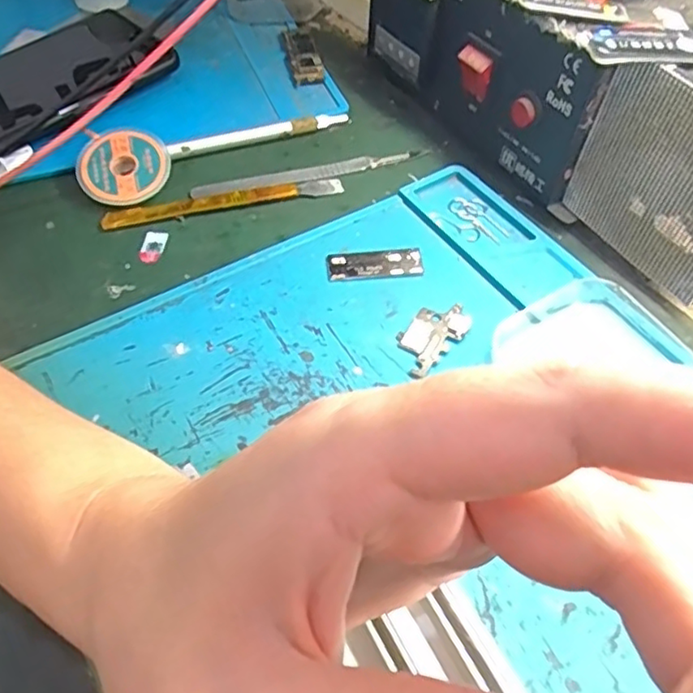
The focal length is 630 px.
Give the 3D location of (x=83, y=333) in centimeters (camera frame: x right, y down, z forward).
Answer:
(-11.1, -0.5, 26.5)

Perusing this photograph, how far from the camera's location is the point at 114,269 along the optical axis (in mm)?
288

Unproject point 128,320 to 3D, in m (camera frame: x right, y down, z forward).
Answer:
(-0.094, -0.011, 0.270)

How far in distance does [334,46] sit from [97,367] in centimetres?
26.1

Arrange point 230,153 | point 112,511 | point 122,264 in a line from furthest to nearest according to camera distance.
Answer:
point 230,153 > point 122,264 > point 112,511

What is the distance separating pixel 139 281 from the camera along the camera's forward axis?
0.941ft

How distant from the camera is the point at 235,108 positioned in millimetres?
355

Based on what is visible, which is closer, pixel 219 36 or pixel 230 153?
pixel 230 153

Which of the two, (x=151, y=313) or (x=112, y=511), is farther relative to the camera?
(x=151, y=313)

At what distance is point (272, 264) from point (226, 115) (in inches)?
4.59

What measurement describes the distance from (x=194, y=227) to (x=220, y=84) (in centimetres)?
11.1

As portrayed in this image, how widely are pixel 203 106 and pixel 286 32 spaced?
8.9 cm

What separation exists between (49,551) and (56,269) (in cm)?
17.6

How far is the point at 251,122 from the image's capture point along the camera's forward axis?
348 millimetres

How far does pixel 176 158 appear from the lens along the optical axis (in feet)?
1.069

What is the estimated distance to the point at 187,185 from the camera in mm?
320

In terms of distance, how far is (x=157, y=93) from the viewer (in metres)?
0.370

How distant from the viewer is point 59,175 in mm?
325

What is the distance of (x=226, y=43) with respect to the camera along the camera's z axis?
39.6 cm

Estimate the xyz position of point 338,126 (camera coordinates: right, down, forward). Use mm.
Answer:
(-4, -123, 352)

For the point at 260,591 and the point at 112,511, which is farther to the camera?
the point at 112,511

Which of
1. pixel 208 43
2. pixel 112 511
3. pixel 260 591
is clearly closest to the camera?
pixel 260 591

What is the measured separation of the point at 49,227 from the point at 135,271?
52 millimetres
